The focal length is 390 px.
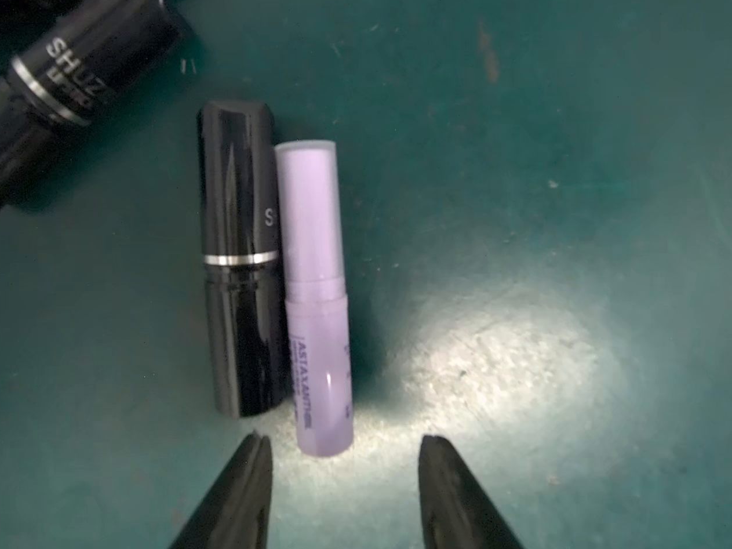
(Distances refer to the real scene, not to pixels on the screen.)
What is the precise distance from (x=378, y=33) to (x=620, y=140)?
7.8 centimetres

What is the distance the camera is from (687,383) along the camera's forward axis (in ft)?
0.442

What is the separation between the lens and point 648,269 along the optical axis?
0.415 feet

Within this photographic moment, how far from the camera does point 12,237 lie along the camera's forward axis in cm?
10.9

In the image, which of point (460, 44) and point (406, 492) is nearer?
point (460, 44)

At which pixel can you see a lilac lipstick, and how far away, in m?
[317, 311], 0.106 m

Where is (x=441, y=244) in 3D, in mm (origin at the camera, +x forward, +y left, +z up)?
(120, -23, 9)

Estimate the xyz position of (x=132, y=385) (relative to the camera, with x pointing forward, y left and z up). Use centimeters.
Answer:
(12.1, 7.3, -3.2)

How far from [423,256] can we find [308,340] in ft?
0.138

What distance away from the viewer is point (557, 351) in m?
0.129

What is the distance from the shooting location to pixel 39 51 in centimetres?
8.3

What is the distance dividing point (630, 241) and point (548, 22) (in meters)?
0.067

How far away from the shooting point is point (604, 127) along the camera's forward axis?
117mm

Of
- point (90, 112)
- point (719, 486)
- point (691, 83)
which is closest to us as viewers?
point (90, 112)

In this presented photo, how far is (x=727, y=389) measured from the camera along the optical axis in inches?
5.36

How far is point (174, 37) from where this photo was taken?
0.092 meters
